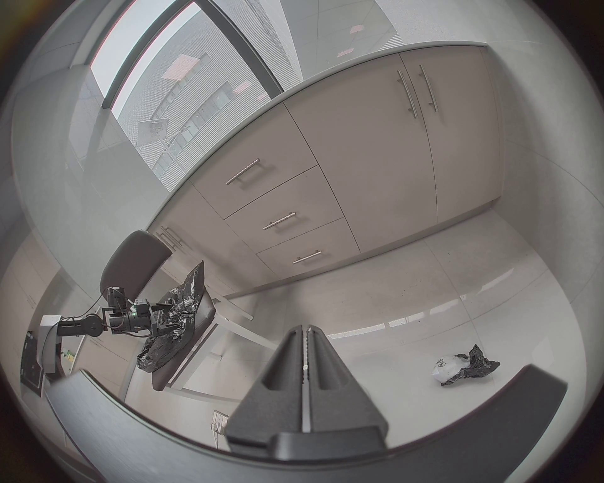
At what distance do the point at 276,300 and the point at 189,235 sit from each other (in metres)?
0.608

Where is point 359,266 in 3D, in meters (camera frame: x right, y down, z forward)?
(0.299, 0.129, 0.820)

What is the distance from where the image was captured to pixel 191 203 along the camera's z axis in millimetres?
601

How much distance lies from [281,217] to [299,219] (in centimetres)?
7.1

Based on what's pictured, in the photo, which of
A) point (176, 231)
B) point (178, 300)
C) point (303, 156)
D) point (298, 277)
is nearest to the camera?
point (303, 156)

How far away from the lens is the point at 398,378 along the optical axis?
0.388m

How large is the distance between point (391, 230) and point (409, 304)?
31.1 centimetres

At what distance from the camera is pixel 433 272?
0.571m

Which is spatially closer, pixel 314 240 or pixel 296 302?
pixel 314 240

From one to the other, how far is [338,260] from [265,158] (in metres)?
0.537

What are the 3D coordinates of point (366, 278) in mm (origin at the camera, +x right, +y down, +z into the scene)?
(309, 175, 746)

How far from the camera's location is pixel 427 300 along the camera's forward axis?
0.515 m

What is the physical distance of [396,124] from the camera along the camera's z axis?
376mm

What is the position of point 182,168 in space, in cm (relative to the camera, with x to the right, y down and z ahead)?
(-93.3, -57.4, 103.4)

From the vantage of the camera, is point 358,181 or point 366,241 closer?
point 358,181

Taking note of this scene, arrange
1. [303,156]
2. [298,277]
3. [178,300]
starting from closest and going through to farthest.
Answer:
[303,156] → [178,300] → [298,277]

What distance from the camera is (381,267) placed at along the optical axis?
740 mm

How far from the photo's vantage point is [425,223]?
1.947ft

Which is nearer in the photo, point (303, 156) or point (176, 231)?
point (303, 156)

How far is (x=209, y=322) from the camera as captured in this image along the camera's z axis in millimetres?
410

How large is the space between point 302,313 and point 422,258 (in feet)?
2.101

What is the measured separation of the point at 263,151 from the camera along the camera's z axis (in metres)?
0.465

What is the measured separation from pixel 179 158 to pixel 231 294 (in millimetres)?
1121
